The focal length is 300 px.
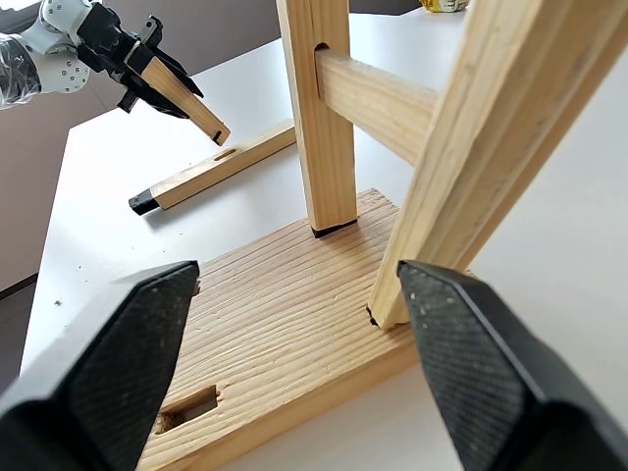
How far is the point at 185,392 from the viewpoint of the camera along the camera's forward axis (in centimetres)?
17.3

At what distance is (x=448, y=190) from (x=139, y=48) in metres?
0.338

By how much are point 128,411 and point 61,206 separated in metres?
0.490

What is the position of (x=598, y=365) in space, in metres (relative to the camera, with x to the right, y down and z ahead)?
(0.148, 0.058, 0.151)

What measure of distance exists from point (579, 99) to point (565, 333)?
14.8cm

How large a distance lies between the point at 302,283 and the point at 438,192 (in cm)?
12.8

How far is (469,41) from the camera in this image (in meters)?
0.066

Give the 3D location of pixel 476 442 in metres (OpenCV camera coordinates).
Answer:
(0.035, 0.040, 0.062)

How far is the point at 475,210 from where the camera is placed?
9.4cm

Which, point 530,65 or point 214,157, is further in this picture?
point 214,157

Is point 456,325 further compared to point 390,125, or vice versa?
point 390,125

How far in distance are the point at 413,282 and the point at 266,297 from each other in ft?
0.425

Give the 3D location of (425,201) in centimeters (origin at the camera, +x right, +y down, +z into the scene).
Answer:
(3.8, -1.6, 9.7)

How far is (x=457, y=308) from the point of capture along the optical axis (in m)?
0.069

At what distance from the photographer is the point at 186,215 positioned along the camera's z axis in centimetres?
33.3

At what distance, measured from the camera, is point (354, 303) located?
0.184 metres

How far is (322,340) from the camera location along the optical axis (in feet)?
0.566

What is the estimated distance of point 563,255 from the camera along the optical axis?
195mm

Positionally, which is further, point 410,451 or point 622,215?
point 622,215

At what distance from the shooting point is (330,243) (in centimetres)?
22.3

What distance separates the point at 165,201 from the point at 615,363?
0.393 metres

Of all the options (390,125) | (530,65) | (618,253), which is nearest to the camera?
(530,65)

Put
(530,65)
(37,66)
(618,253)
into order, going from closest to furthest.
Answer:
1. (530,65)
2. (618,253)
3. (37,66)
